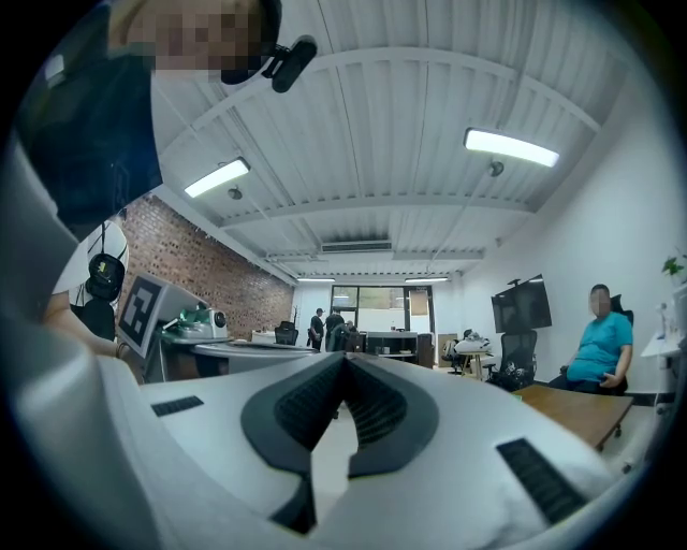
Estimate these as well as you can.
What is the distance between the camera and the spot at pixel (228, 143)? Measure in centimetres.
138.0 centimetres
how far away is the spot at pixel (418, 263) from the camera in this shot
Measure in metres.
3.893 metres
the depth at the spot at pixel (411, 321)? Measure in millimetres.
3843 millimetres
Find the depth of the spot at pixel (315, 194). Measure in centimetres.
227.4 centimetres
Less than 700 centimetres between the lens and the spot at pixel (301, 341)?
Yes
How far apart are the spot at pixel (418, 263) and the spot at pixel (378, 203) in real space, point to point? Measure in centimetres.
232.7 centimetres
